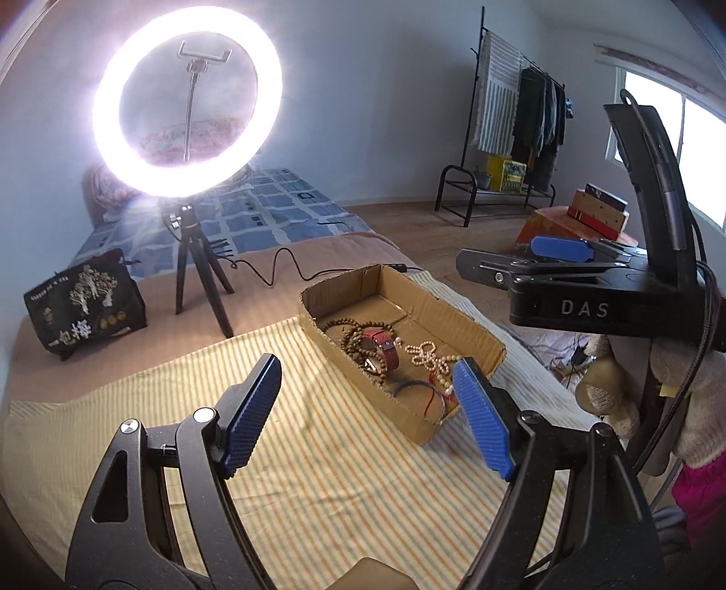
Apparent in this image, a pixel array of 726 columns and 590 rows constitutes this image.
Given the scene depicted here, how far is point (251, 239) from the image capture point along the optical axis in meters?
0.685

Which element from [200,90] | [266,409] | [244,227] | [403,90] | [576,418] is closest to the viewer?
[266,409]

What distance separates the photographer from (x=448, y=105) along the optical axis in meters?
1.782

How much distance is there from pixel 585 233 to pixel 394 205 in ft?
4.472

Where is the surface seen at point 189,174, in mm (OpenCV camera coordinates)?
(-226, -144, 290)

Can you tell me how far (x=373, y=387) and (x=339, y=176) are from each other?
1.718 metres

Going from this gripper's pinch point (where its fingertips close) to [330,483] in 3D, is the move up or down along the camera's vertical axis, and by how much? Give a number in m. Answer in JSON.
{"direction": "down", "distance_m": 0.165}

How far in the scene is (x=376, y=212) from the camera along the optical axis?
1862 mm

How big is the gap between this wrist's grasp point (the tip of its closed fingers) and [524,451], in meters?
0.085

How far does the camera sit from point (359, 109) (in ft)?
5.086

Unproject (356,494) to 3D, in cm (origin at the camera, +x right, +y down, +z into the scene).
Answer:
(-0.7, 20.8, 22.4)

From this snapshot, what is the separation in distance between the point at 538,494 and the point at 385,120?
2.013 m

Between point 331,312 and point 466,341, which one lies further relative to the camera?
point 331,312

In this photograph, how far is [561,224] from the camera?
128.8 centimetres

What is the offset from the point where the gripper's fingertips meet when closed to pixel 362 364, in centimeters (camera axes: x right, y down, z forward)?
(-0.2, 6.9, 23.1)

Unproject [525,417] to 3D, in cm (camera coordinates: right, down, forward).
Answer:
(5.0, 4.1, 7.0)

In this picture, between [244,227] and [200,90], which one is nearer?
[200,90]

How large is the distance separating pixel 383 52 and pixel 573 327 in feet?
6.557

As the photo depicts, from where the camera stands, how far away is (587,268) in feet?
0.313

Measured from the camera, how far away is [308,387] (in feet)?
1.079

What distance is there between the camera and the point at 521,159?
6.562 ft

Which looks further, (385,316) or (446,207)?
(446,207)

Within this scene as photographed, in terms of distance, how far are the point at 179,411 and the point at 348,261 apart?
44.6 cm

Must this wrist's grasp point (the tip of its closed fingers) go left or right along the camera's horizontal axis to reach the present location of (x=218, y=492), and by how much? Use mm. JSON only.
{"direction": "left", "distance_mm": 33}

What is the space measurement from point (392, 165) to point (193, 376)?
192.7cm

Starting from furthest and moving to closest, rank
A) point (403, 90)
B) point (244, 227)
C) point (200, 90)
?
point (403, 90)
point (244, 227)
point (200, 90)

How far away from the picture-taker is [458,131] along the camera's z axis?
1.962 meters
